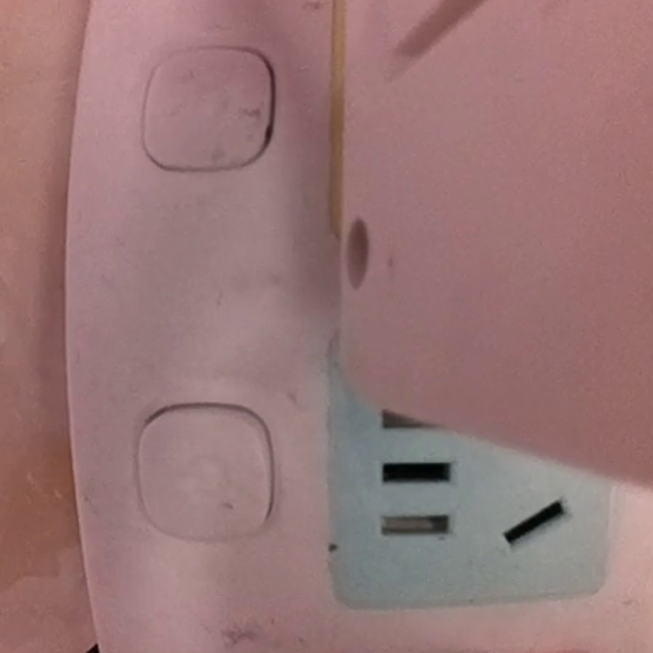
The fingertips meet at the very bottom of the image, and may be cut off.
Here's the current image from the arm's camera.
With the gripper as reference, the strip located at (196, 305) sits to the left.
